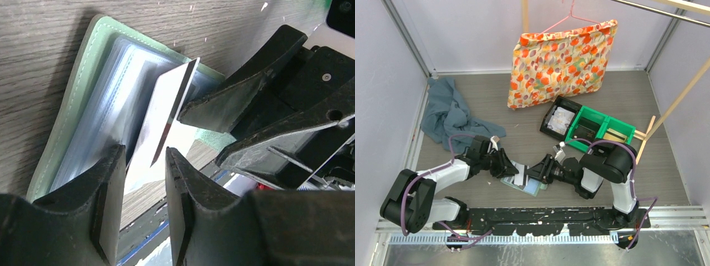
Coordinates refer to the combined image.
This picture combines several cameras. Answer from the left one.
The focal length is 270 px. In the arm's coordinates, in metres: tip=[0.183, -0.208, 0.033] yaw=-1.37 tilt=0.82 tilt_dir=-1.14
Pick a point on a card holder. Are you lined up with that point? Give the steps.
Card holder: pixel (71, 122)
Going straight down, the gripper lands at: (129, 139)
Gap right in the picture ≈ -0.030 m
Gap up in the picture ≈ 0.031 m
Picture right, in the arm's axes = (cos(yaw), sin(yaw)) = (cos(-1.37), sin(-1.37)) = (0.199, -0.980)
Picture up, in the arm's axes = (-sin(yaw), cos(yaw)) = (0.980, 0.199)
Move = gap right · picture right + gap up · picture up = -0.030 · (0.199, -0.980) + 0.031 · (0.980, 0.199) = (0.024, 0.036) m
Target = tip + move = (0.183, -0.208) + (0.024, 0.036) = (0.207, -0.172) m
Distance to move = √(0.024² + 0.036²) = 0.043 m
Lined up (within 0.02 m)? 0.043 ≥ 0.02, so no
